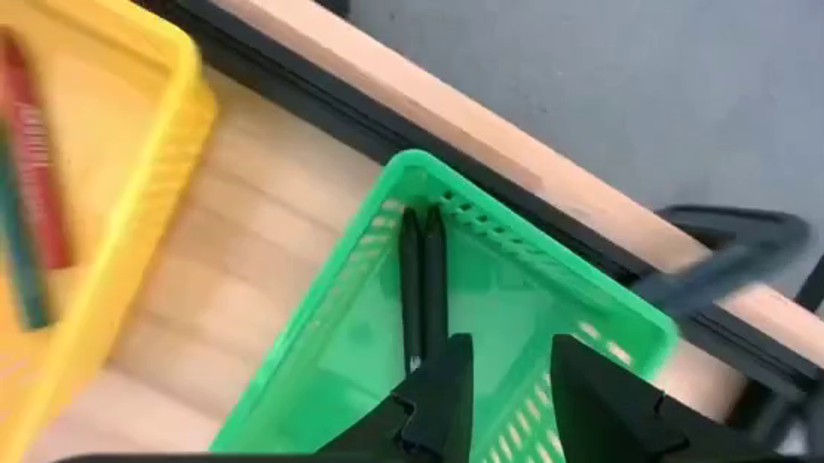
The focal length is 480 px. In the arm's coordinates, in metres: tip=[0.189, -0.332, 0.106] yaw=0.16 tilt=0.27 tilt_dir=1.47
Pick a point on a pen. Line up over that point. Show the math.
Pen: at (413, 290)
Where the gripper would land: (476, 287)
Offset right in the image ≈ -0.027 m
Offset up in the image ≈ 0.000 m
Image right, in the arm's axes = (cos(yaw), sin(yaw)) = (cos(0.16), sin(0.16)) = (0.987, 0.159)
Image up, in the arm's axes = (-sin(yaw), cos(yaw)) = (-0.159, 0.987)
Move = offset right × image right + offset up × image up = -0.027 × (0.987, 0.159) + 0.000 × (-0.159, 0.987) = (-0.027, -0.004) m
New position = tip + move = (0.189, -0.332) + (-0.027, -0.004) = (0.162, -0.336) m
Length of the move = √((-0.027)² + (-0.004)²) = 0.027 m
Lined up before the move (within 0.02 m)? 0.027 ≥ 0.02, so no
